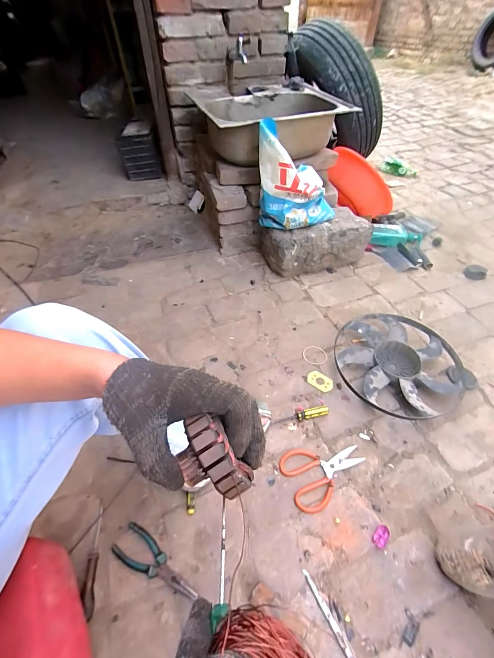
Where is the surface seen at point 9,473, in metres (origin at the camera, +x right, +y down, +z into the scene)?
(-0.275, 0.168, 0.349)

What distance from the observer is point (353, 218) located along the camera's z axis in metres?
1.137

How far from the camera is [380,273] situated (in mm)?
1189

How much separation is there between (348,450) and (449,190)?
1639 millimetres

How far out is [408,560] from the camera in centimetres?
59.3

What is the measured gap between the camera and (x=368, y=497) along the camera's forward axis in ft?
2.194

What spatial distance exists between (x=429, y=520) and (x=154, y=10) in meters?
1.718

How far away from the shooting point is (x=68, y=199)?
4.722ft

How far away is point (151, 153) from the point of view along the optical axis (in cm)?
142.8

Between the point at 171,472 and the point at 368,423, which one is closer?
the point at 171,472

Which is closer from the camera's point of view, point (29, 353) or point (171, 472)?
point (171, 472)

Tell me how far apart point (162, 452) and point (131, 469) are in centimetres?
58.0

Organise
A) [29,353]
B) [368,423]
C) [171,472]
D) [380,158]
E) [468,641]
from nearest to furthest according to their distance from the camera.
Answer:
[171,472] → [29,353] → [468,641] → [368,423] → [380,158]

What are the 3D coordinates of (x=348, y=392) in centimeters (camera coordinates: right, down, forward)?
(28.0, 17.5, 82.6)

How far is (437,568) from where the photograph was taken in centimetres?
58.3

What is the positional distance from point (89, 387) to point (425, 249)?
1.389m

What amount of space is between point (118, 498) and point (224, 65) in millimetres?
1455

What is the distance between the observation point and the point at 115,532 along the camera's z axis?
63.1 centimetres

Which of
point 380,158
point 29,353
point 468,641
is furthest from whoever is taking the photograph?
point 380,158

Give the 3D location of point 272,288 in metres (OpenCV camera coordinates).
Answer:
(0.097, -0.151, 1.131)

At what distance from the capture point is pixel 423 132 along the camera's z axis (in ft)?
7.339

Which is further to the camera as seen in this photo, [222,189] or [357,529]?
[222,189]

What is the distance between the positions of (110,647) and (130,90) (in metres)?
2.608
